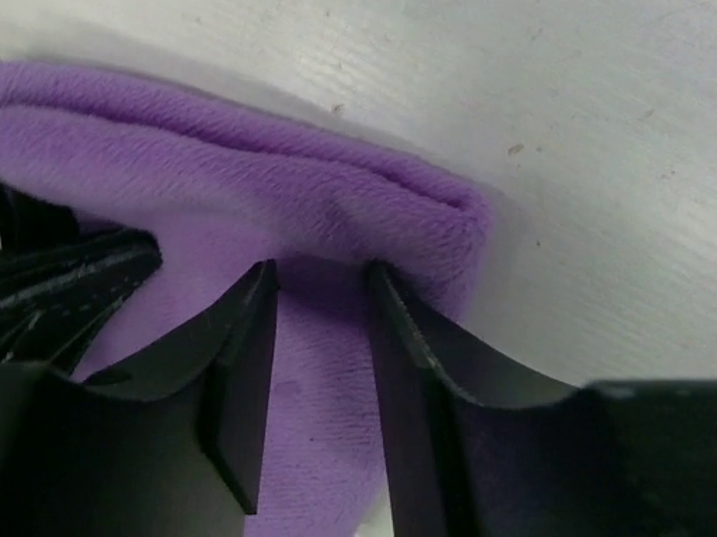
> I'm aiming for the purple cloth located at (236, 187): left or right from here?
left
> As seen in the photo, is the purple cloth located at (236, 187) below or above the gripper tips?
above
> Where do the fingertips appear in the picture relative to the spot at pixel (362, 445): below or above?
above
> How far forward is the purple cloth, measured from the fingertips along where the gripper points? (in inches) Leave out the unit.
0.4
